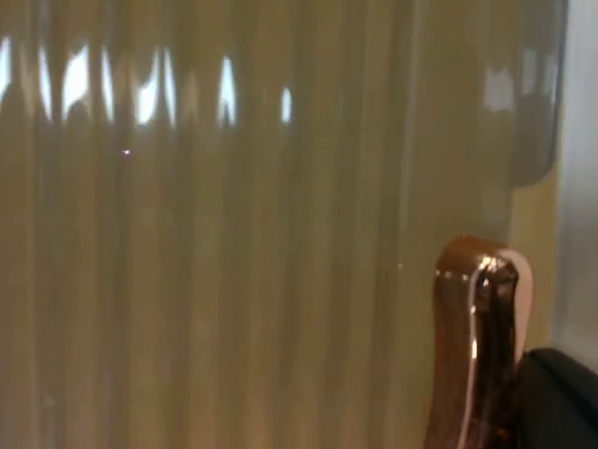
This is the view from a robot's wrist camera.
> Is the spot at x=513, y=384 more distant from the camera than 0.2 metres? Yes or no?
no
